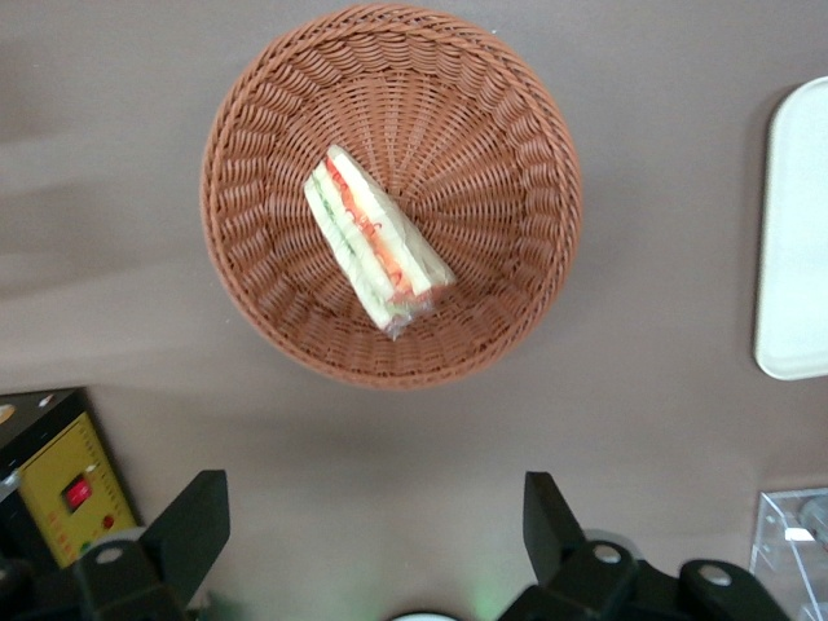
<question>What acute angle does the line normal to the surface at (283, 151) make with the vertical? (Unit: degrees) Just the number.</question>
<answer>8</answer>
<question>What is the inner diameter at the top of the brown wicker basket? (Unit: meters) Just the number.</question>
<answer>0.27</answer>
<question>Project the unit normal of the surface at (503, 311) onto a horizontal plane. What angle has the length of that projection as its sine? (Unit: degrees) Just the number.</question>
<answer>60</answer>
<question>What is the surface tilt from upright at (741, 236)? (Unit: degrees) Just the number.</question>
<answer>90</answer>
